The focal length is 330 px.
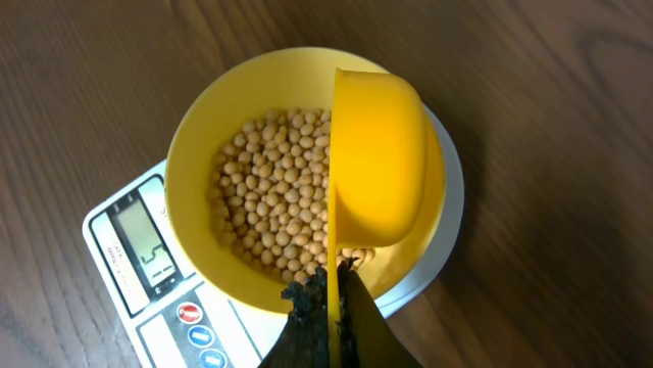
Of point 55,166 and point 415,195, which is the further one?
point 55,166

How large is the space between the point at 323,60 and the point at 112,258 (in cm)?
16.9

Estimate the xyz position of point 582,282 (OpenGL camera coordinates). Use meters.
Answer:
(0.161, -0.062, -0.204)

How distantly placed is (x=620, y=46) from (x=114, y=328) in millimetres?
408

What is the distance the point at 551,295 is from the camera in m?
0.202

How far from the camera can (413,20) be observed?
26.1cm

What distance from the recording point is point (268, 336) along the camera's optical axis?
0.178 meters

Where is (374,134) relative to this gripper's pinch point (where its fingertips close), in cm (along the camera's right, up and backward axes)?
(1.5, 4.9, 0.0)

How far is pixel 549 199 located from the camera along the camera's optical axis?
21.9cm

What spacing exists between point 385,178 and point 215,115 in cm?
10.2

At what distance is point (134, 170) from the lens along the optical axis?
231mm

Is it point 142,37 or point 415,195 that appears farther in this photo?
point 142,37

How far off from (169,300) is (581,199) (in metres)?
0.267

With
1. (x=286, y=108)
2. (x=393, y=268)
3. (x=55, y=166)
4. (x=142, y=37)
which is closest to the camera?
(x=393, y=268)

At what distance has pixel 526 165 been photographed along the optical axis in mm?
226

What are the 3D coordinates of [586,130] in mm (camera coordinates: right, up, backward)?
(186, 37, -232)

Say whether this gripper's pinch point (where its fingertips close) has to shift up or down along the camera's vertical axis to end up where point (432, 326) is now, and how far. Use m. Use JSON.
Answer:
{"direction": "down", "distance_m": 0.052}

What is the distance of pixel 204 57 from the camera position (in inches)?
10.05

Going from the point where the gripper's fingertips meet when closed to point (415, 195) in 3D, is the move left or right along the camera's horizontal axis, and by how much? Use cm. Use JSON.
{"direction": "right", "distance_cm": 2.8}

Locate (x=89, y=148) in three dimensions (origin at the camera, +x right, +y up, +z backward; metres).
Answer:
(-0.168, 0.024, -0.236)

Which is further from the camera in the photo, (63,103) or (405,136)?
(63,103)

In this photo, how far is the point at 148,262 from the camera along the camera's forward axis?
0.195 m

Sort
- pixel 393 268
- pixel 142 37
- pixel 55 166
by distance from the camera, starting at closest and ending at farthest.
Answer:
1. pixel 393 268
2. pixel 55 166
3. pixel 142 37

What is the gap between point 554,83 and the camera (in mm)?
243

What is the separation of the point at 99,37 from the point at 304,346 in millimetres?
305

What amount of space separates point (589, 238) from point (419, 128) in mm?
188

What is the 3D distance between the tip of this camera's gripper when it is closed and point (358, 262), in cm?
7.0
